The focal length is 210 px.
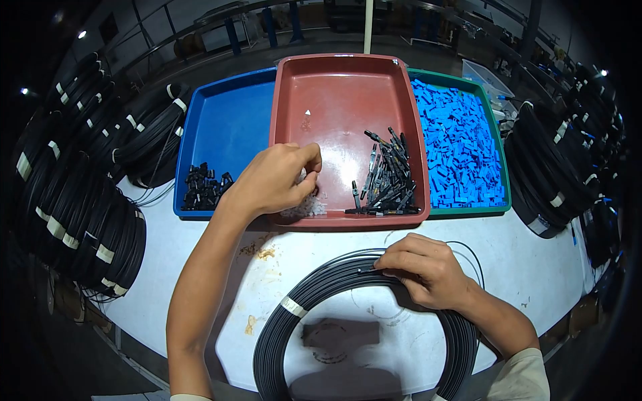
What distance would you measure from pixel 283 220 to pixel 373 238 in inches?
5.95

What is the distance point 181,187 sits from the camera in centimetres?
36.6

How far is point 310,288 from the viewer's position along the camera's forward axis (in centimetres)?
24.9

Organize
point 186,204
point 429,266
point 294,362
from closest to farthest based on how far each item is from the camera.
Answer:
1. point 429,266
2. point 294,362
3. point 186,204

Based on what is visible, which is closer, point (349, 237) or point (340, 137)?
point (349, 237)

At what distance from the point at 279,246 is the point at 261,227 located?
0.049 meters

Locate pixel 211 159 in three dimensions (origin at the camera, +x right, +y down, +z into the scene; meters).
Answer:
(-0.235, -0.090, 0.394)

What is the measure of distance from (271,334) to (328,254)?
15.5 centimetres

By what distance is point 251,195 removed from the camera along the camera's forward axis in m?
0.231

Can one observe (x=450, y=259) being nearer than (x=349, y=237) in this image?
Yes

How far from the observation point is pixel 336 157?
370 millimetres

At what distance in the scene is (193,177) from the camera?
15.22 inches

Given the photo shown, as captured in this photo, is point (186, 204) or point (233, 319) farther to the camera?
point (186, 204)

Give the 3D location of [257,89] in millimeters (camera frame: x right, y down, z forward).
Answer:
(-144, -253, 403)

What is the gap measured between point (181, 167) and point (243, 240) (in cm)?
21.8

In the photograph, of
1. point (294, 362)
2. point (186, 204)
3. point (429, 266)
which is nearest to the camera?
point (429, 266)

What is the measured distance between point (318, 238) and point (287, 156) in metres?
0.156

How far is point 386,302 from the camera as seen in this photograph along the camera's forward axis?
277mm

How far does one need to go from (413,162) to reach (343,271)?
230 millimetres

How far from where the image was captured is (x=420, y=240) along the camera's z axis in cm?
21.4

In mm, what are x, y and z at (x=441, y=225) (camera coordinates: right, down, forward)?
(220, 46, 331)

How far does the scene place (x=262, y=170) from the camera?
0.235 metres

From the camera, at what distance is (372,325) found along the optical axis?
10.19 inches
